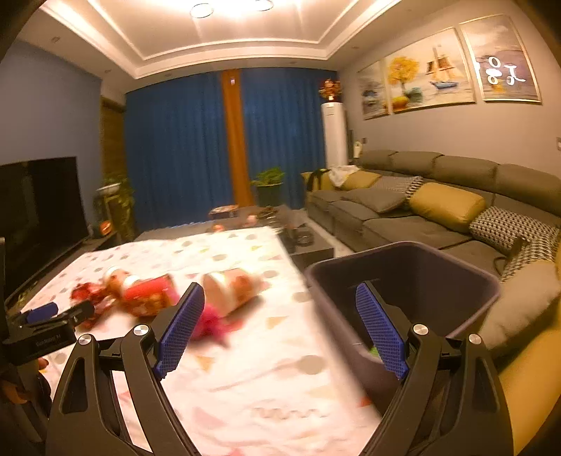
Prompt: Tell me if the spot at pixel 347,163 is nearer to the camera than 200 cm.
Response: No.

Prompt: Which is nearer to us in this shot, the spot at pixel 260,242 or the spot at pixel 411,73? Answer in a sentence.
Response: Between the spot at pixel 260,242 and the spot at pixel 411,73, the lens is nearest to the spot at pixel 260,242.

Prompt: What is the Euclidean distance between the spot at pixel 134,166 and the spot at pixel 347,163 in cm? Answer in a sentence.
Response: Going straight from the spot at pixel 134,166 to the spot at pixel 347,163 covers 340 cm.

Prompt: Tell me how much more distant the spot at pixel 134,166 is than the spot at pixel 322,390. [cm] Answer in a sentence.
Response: The depth gap between the spot at pixel 322,390 and the farther spot at pixel 134,166 is 262 cm.

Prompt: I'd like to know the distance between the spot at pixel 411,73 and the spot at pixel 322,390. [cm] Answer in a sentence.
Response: The vector from the spot at pixel 411,73 to the spot at pixel 322,390 has a length of 266 cm.

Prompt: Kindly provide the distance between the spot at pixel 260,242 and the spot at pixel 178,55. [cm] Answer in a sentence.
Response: Between the spot at pixel 260,242 and the spot at pixel 178,55, the distance is 325 cm.

